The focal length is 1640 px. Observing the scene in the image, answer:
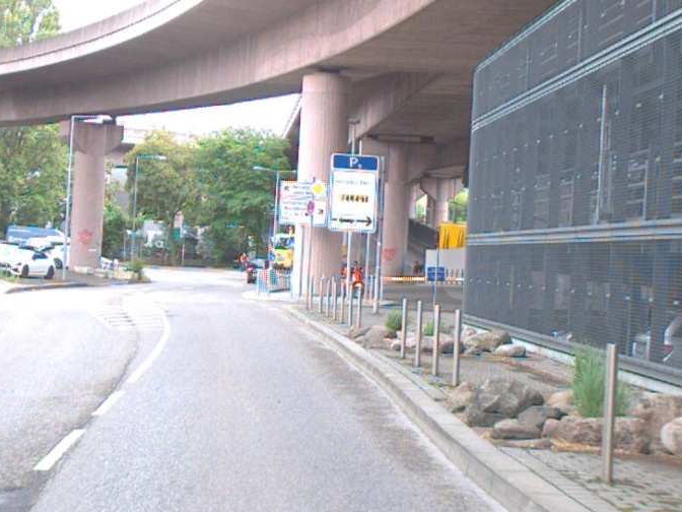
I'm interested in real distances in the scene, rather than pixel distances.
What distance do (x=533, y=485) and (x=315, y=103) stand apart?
5641 cm

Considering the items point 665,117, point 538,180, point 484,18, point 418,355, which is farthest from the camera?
point 484,18

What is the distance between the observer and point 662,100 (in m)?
22.2

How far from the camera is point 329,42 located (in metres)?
63.3

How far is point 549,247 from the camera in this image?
29.6m

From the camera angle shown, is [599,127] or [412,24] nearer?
[599,127]

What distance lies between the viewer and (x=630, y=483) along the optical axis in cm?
1114

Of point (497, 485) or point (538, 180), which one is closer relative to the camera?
point (497, 485)

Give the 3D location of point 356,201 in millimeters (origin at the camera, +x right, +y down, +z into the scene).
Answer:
(455, -1489, 46860)

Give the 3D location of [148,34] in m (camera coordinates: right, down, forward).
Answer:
(-9.37, -10.28, 79.32)

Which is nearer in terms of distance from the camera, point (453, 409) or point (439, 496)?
point (439, 496)

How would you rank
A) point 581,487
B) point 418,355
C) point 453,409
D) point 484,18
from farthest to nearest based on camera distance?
point 484,18 → point 418,355 → point 453,409 → point 581,487

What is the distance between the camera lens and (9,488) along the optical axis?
1113cm

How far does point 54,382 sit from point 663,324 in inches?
317

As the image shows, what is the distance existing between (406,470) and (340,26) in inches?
1980

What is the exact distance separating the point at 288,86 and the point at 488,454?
65190 millimetres

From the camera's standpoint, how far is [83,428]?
15407 millimetres

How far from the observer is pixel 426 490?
11626mm

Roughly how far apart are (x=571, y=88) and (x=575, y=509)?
19.2 meters

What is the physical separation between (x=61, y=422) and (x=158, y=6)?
207 feet

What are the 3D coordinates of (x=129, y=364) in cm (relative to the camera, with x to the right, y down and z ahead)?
(-324, 157, 2490)

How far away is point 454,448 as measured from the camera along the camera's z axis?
14.0 m

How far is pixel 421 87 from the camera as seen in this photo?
77.3 m
